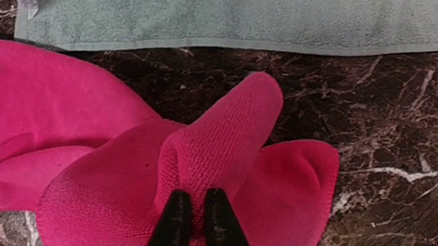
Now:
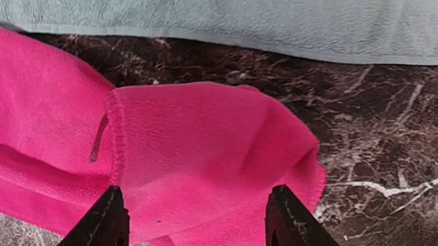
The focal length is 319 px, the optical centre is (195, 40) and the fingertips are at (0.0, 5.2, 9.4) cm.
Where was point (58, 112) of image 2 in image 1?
[95, 119]
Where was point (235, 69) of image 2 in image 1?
[253, 69]
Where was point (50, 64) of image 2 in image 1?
[87, 77]
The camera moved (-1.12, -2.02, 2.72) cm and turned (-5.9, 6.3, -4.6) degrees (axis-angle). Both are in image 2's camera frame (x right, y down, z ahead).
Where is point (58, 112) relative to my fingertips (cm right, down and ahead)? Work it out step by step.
Same point in image 1: (95, 119)
Lens distortion: too large to triangulate
Estimated depth ≈ 19.7 cm
Right of the camera ≈ -9.3 cm
Down from the camera ≈ 4.9 cm
From the fingertips = (right, down, depth) - fingertips = (-9.3, 4.9, 19.7) - (0.0, 5.2, 9.4) = (-9.3, -0.3, 10.3) cm
Would closing now pinch that exact spot? no
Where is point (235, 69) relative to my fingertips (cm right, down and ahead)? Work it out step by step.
Same point in image 1: (253, 69)
Lens distortion: small
With the camera's turn undone = (253, 69) rotated by (5.9, -6.3, 4.6) degrees = (216, 39)
Shift in y = 39 - 69 = -30 px
Pixels from centre = 39 - 40 = -1 px
Depth = (focal length * move down - pixels from centre * move ahead) / shift = (319 * (-2.02) - (-1) * 2.72) / (-30) = (-644.38 - (-2.72)) / (-30) = -641.66 / (-30) = 21.4 cm
Right of the camera = (x - centre x) * depth / focal length = (235 - 195) * 21.4 / 319 = 2.7 cm
Down from the camera = (y - centre y) * depth / focal length = (69 - 40) * 21.4 / 319 = 1.9 cm
From the fingertips = (right, down, depth) - fingertips = (2.7, 1.9, 21.4) - (0.0, 5.2, 9.4) = (2.7, -3.3, 12.0) cm
Would closing now pinch that exact spot? no
